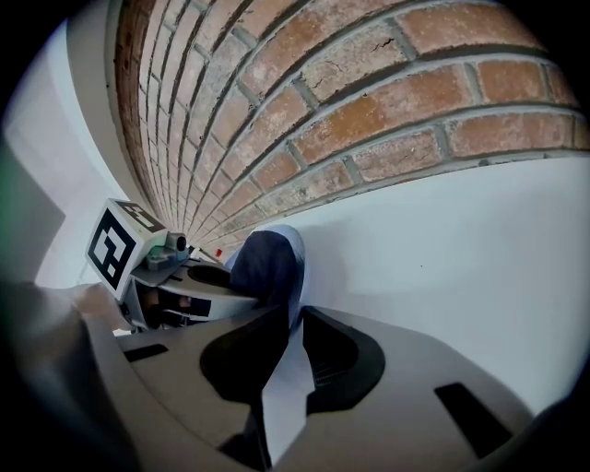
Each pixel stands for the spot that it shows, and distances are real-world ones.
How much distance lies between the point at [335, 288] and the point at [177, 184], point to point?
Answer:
They're about 25.4 in apart.
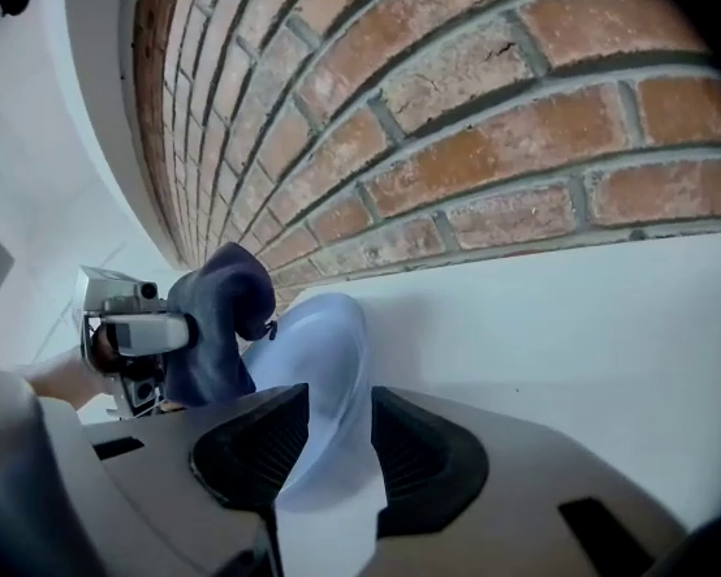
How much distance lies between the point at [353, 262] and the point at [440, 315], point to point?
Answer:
They're about 6.3 in apart.
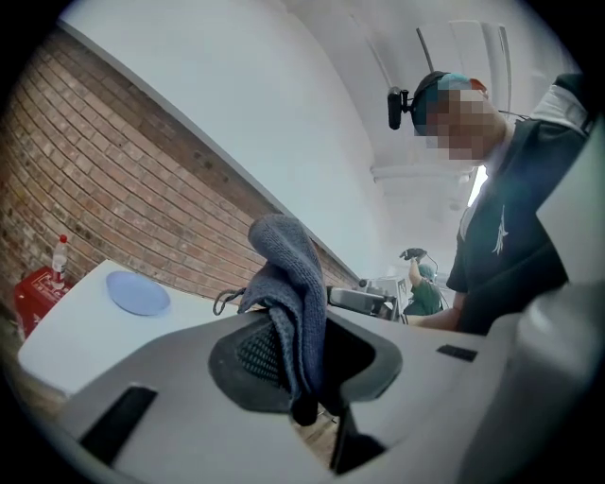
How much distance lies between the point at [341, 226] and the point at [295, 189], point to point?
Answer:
They're about 26.3 in apart.
